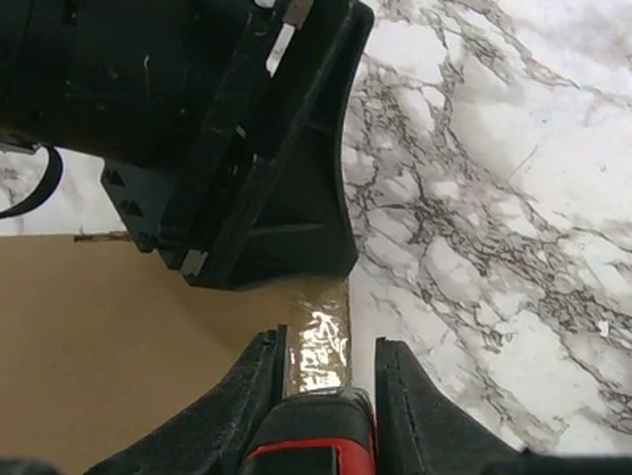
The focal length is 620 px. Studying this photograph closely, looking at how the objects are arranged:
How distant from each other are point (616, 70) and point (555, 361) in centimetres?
18.6

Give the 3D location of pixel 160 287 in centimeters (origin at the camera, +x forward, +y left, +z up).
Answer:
(27.6, 6.7, -2.2)

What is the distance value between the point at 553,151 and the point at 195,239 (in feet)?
0.781

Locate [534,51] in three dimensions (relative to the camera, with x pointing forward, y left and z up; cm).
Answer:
(37.7, -13.4, 11.4)

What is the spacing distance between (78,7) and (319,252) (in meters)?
0.124

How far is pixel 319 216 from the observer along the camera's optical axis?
234mm

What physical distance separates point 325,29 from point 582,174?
22.3 centimetres

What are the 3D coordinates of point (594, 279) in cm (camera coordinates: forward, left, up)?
(32.0, -14.9, -2.2)

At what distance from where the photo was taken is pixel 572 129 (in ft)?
1.165

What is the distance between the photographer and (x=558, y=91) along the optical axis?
36.5cm

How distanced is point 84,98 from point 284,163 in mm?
57

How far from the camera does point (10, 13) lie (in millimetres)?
147

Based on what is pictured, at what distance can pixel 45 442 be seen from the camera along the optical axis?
0.255 m

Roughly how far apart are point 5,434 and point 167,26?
184mm

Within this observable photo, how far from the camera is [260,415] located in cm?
9.9

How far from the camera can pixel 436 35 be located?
388mm

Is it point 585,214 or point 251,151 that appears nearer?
point 251,151

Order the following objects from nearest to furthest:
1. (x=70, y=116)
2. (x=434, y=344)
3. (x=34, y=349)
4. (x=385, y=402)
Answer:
(x=385, y=402) → (x=70, y=116) → (x=34, y=349) → (x=434, y=344)

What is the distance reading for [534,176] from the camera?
13.62 inches

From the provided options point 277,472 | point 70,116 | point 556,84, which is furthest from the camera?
point 556,84

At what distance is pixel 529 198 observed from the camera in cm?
34.1

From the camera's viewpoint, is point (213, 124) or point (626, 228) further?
point (626, 228)

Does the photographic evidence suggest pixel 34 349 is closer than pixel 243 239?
No
